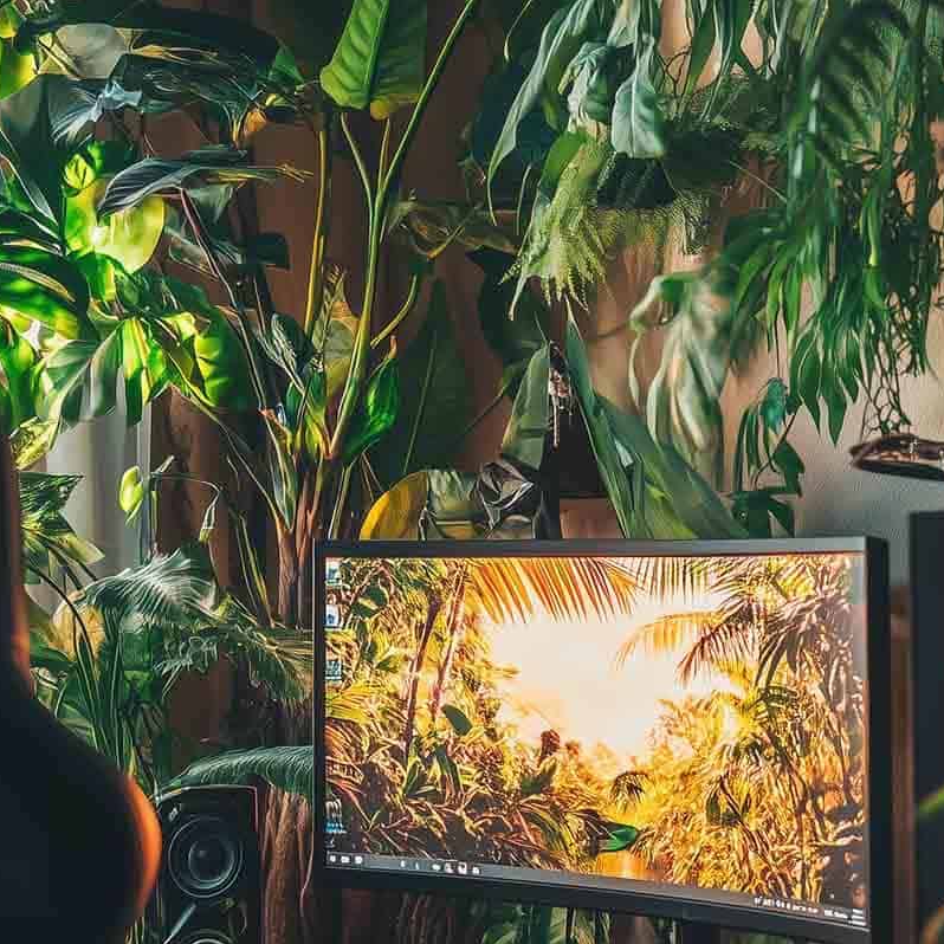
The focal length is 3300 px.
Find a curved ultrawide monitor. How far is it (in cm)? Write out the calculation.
Position in the image: (609, 726)
Endpoints: (316, 692), (886, 756)
Span in pixels = sqrt((886 - 316)^2 + (756 - 692)^2) = 574 px
Real span: about 56.9 cm
Distance = focal length * real span / span in pixels = 3300 * 56.9 / 574 = 327.1 cm
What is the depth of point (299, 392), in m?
3.75
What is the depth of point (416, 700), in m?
3.47
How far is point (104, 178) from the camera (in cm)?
366.4
